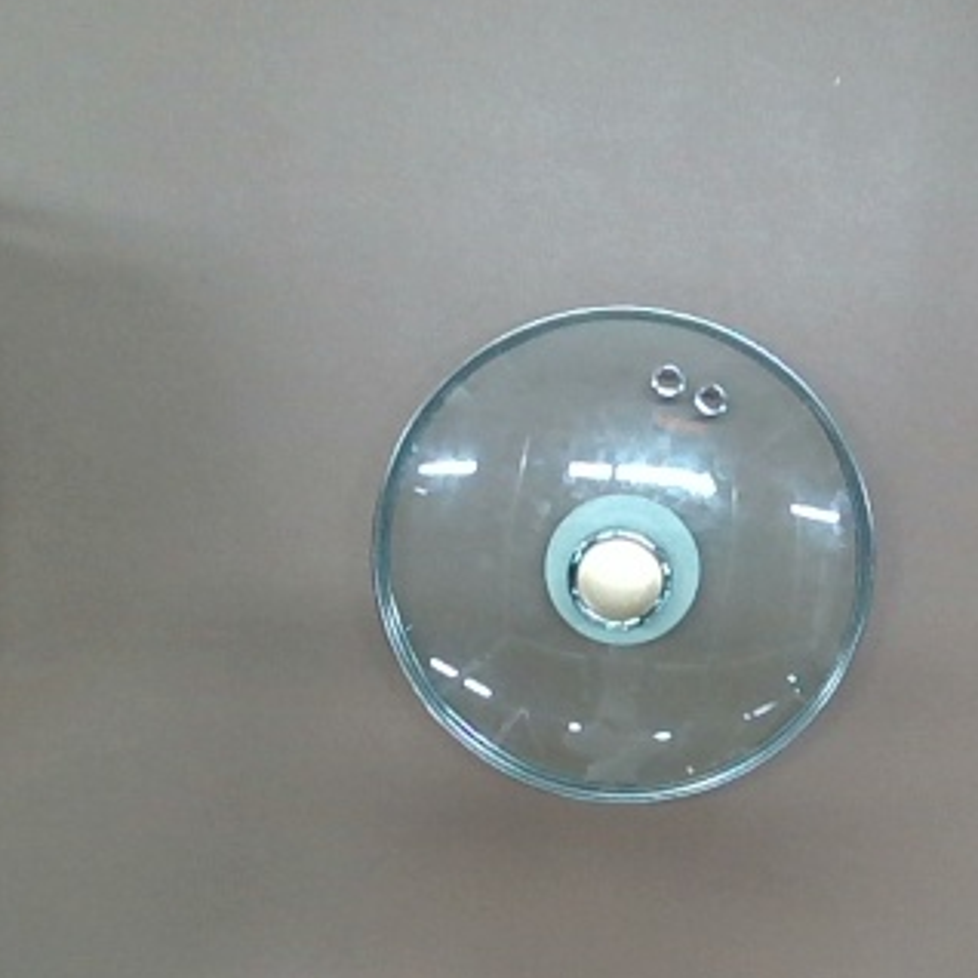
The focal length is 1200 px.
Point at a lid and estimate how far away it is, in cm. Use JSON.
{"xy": [625, 561], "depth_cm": 56.1}
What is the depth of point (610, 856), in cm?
60.3
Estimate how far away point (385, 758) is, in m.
0.59
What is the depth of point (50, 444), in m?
0.56
